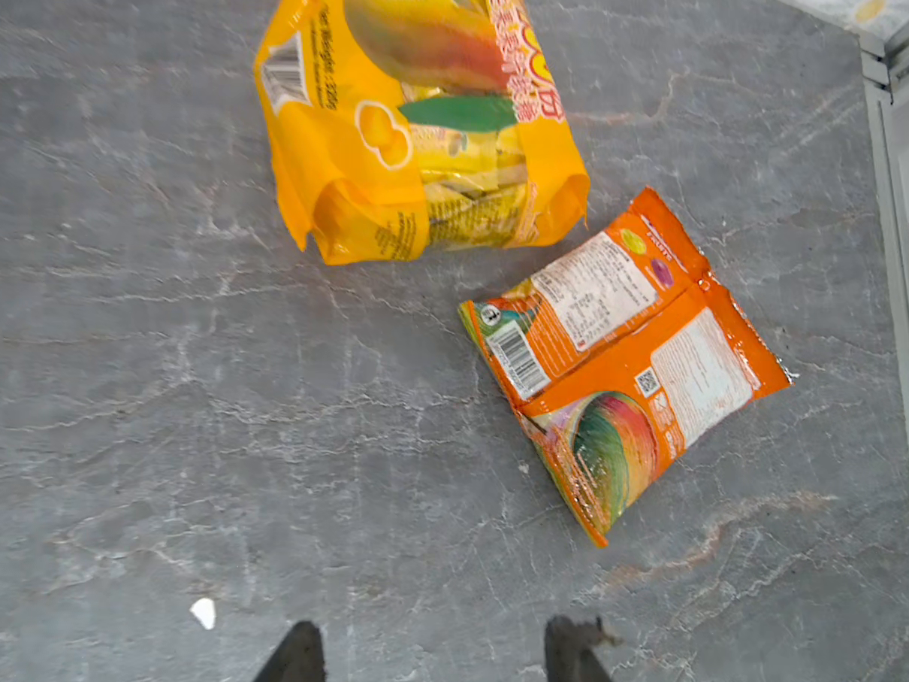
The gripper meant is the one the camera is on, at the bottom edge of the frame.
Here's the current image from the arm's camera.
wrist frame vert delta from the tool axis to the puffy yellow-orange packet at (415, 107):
0.079 m up
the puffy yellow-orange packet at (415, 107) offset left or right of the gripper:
0.004 m to the left
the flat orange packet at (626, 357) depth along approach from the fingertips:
0.175 m
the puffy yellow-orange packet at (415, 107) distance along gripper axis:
0.205 m
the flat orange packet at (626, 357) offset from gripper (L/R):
0.104 m to the right
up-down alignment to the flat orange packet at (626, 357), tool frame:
0.030 m down
